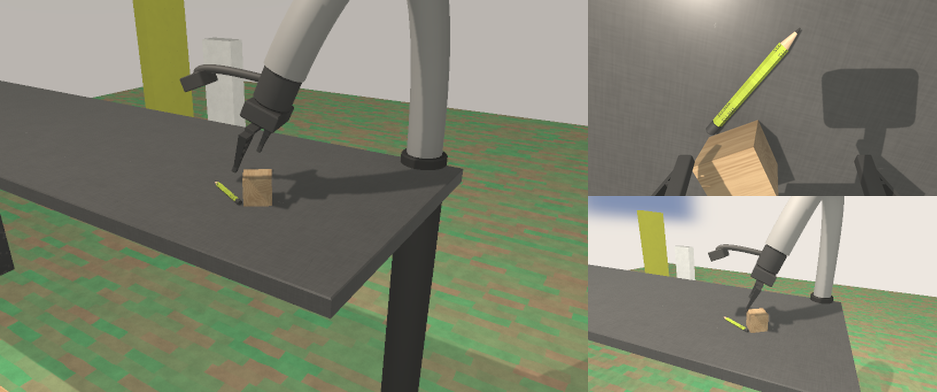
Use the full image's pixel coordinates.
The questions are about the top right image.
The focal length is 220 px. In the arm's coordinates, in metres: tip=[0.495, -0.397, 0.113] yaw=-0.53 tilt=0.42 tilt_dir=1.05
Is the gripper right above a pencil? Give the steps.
Pencil: pixel (751, 83)
Where the gripper would land: (773, 121)
Error right in the image ≈ -0.016 m
Error up in the image ≈ 0.035 m
Image right, in the arm's axes = (cos(yaw), sin(yaw)) = (cos(-0.53), sin(-0.53)) = (0.863, -0.506)
Image up, in the arm's axes = (-sin(yaw), cos(yaw)) = (0.506, 0.863)
Move = error right · image right + error up · image up = -0.016 · (0.863, -0.506) + 0.035 · (0.506, 0.863) = (0.004, 0.038) m
Goal = tip + move = (0.495, -0.397) + (0.004, 0.038) = (0.499, -0.359) m
Distance to move = √(0.004² + 0.038²) = 0.038 m
Lined up (within 0.02 m)? 0.038 ≥ 0.02, so no
